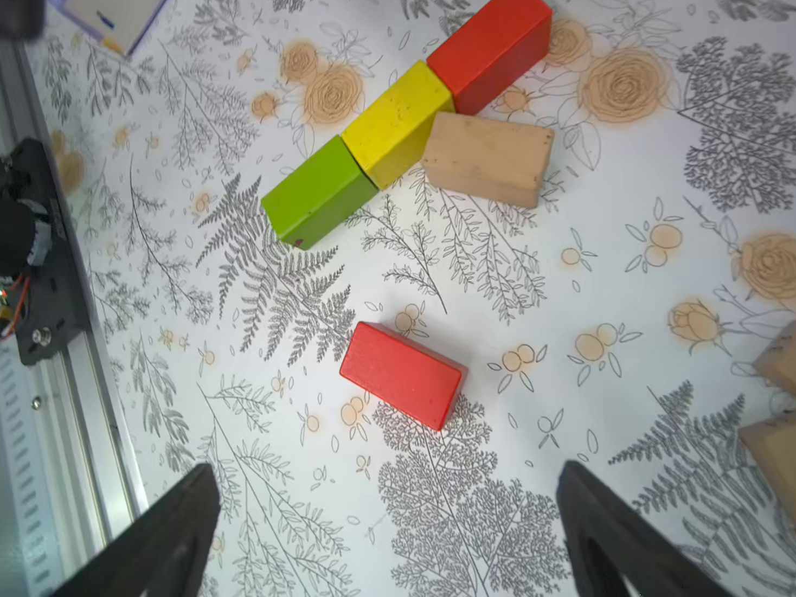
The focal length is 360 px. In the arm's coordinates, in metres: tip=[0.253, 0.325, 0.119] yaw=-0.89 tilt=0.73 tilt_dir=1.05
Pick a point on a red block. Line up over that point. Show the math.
Red block: at (502, 42)
Where the gripper would land: (441, 422)
Offset right in the picture ~ 0.039 m
Offset up in the picture ~ 0.183 m
Picture right, in the arm's axes = (cos(yaw), sin(yaw)) = (cos(-0.89), sin(-0.89)) = (0.629, -0.777)
Picture up, in the arm's axes = (-sin(yaw), cos(yaw)) = (0.777, 0.629)
Move = offset right * picture right + offset up * picture up = 0.039 * (0.629, -0.777) + 0.183 * (0.777, 0.629) = (0.167, 0.085) m
Goal = tip + move = (0.253, 0.325) + (0.167, 0.085) = (0.420, 0.410) m
Distance to move = sqrt(0.167**2 + 0.085**2) = 0.187 m
Lined up before moving (within 0.02 m)? 0.187 >= 0.02, so no
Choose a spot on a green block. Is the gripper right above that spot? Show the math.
Green block: at (321, 193)
Where the gripper would land: (441, 422)
Offset right in the picture ~ -0.067 m
Offset up in the picture ~ 0.117 m
Picture right, in the arm's axes = (cos(yaw), sin(yaw)) = (cos(-0.89), sin(-0.89)) = (0.629, -0.777)
Picture up, in the arm's axes = (-sin(yaw), cos(yaw)) = (0.777, 0.629)
Move = offset right * picture right + offset up * picture up = -0.067 * (0.629, -0.777) + 0.117 * (0.777, 0.629) = (0.049, 0.126) m
Goal = tip + move = (0.253, 0.325) + (0.049, 0.126) = (0.302, 0.451) m
Distance to move = sqrt(0.049**2 + 0.126**2) = 0.135 m
Lined up (within 0.02 m)? 0.135 >= 0.02, so no
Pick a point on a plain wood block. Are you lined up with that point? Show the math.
Plain wood block: at (483, 157)
Where the gripper would land: (441, 422)
Offset right in the picture ~ 0.027 m
Offset up in the picture ~ 0.122 m
Picture right, in the arm's axes = (cos(yaw), sin(yaw)) = (cos(-0.89), sin(-0.89)) = (0.629, -0.777)
Picture up, in the arm's axes = (-sin(yaw), cos(yaw)) = (0.777, 0.629)
Move = offset right * picture right + offset up * picture up = 0.027 * (0.629, -0.777) + 0.122 * (0.777, 0.629) = (0.112, 0.056) m
Goal = tip + move = (0.253, 0.325) + (0.112, 0.056) = (0.365, 0.381) m
Distance to move = sqrt(0.112**2 + 0.056**2) = 0.125 m
Lined up (within 0.02 m)? 0.125 >= 0.02, so no
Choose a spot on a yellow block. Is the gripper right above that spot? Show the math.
Yellow block: at (386, 137)
Where the gripper would land: (441, 422)
Offset right in the picture ~ -0.026 m
Offset up in the picture ~ 0.144 m
Picture right, in the arm's axes = (cos(yaw), sin(yaw)) = (cos(-0.89), sin(-0.89)) = (0.629, -0.777)
Picture up, in the arm's axes = (-sin(yaw), cos(yaw)) = (0.777, 0.629)
Move = offset right * picture right + offset up * picture up = -0.026 * (0.629, -0.777) + 0.144 * (0.777, 0.629) = (0.096, 0.111) m
Goal = tip + move = (0.253, 0.325) + (0.096, 0.111) = (0.349, 0.436) m
Distance to move = sqrt(0.096**2 + 0.111**2) = 0.147 m
Lined up (within 0.02 m)? 0.147 >= 0.02, so no
